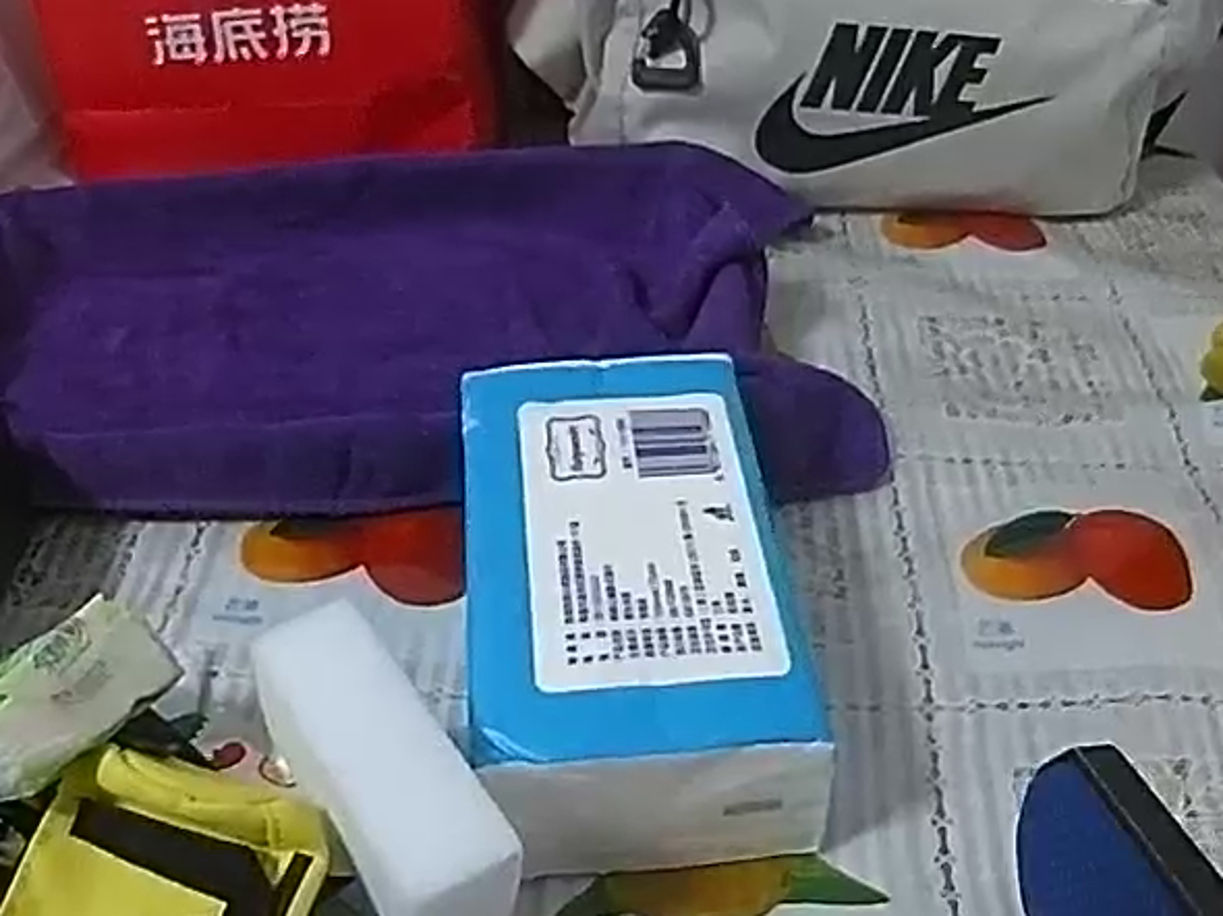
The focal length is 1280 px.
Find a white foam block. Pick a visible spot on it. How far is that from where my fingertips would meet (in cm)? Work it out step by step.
Where the fingertips would meet: at (489, 734), depth ≈ 12.9 cm
White foam block: at (423, 829), depth ≈ 26.8 cm
Ahead = object depth - fingertip depth = 26.8 - 12.9 = 13.9 cm
Right of the fingertips ≈ -1.3 cm
Down from the fingertips ≈ 6.1 cm
Distance = √(ahead² + right² + down²) = √(13.9² + (-1.3)² + 6.1²) = 15.2 cm
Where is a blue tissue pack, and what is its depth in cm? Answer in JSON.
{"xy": [653, 726], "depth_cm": 29.6}
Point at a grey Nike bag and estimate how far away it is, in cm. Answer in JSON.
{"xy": [861, 15], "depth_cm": 55.0}
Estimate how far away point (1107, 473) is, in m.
0.435
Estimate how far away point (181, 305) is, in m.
0.567
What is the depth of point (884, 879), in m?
0.314
